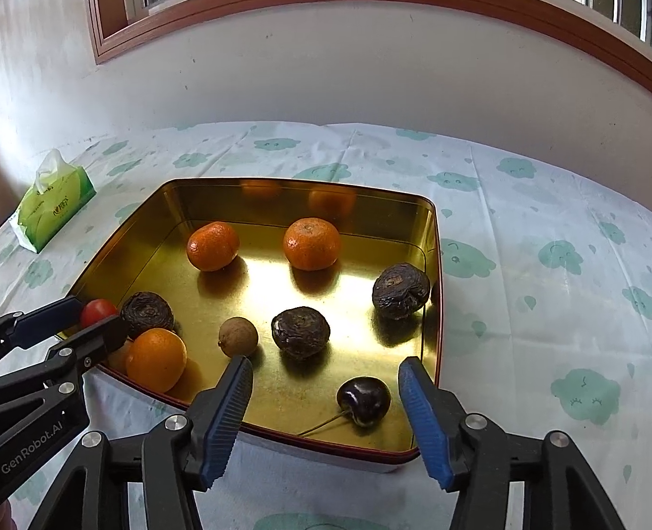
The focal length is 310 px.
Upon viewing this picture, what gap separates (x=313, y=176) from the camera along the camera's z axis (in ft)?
1.099

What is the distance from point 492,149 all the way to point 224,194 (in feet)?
1.236

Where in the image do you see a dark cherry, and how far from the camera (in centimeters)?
(363, 399), 14.1 centimeters

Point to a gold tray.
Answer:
(430, 254)

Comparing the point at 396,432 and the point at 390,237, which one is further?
the point at 390,237

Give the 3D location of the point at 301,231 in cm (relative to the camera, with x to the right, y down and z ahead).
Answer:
(-1.7, -2.4, 21.9)

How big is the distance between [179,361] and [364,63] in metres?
0.548

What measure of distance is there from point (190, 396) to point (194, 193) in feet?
0.623

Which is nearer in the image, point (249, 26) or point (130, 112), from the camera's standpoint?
point (249, 26)

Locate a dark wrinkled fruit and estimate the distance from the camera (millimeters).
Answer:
(301,332), 170 millimeters

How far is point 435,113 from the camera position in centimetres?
49.2

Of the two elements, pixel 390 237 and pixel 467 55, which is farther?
pixel 467 55

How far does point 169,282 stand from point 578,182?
550mm

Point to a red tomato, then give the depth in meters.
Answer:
[97, 311], 0.151 meters

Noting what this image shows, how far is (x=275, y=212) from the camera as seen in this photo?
26.6cm

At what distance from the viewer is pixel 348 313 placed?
20.4cm

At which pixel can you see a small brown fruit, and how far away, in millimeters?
(238, 337), 170 millimeters

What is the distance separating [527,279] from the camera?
0.715 feet

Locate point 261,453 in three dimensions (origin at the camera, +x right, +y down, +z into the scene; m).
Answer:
(-0.035, 0.101, 0.139)

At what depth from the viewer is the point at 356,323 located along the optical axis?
7.80 inches

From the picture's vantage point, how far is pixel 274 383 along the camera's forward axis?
0.170m

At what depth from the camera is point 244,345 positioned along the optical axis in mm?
170
